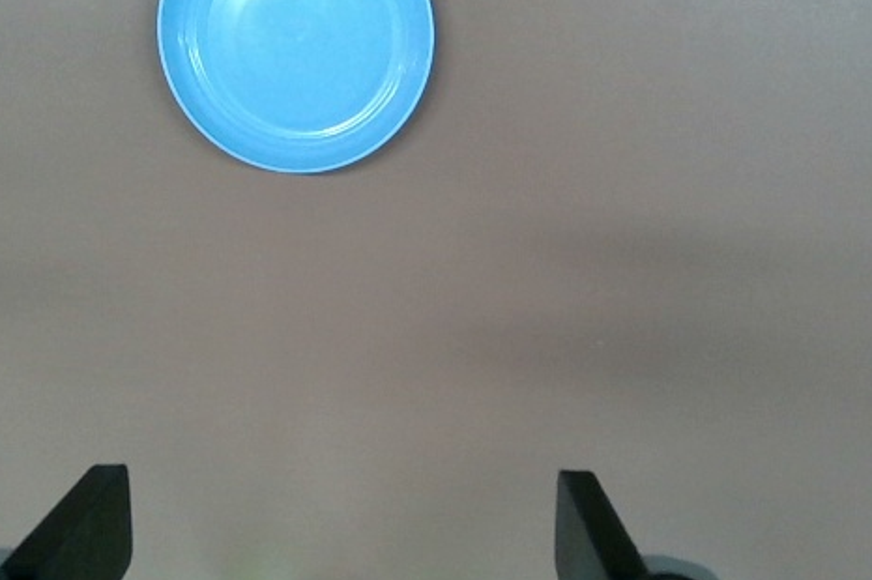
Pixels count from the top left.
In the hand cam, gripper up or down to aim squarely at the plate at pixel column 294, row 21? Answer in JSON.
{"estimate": "up"}

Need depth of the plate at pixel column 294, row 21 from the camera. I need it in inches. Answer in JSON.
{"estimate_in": 21.1}

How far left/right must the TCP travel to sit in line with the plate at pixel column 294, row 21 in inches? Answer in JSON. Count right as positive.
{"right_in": -2.4}

